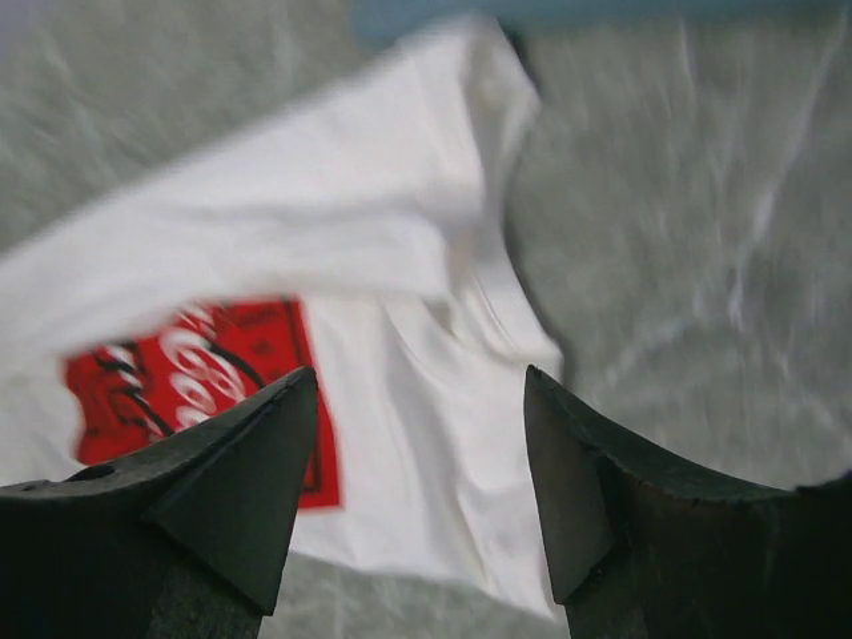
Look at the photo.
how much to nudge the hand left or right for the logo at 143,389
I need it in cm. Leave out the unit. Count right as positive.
-23.2
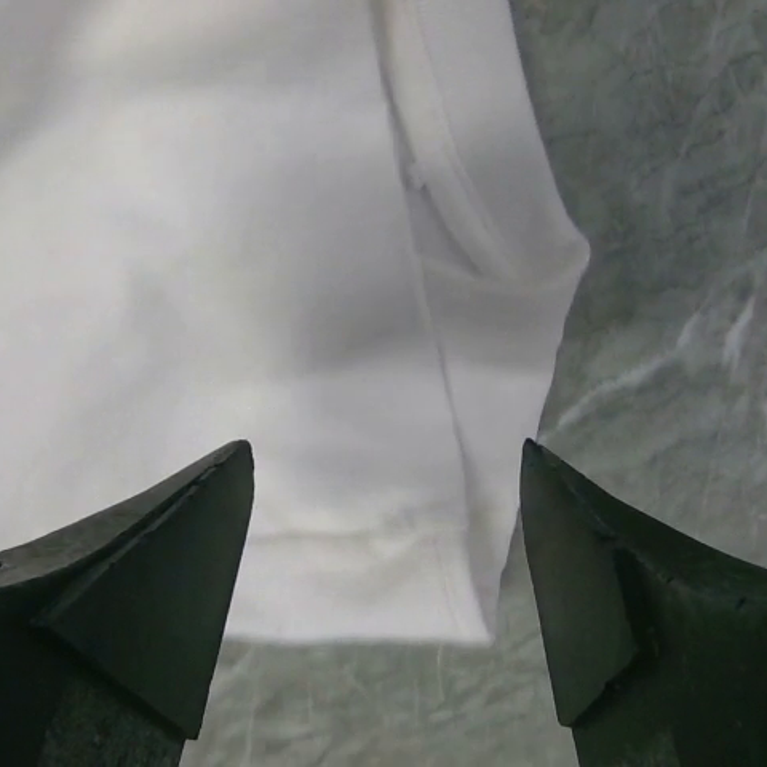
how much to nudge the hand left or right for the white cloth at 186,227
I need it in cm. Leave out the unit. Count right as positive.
-5.0
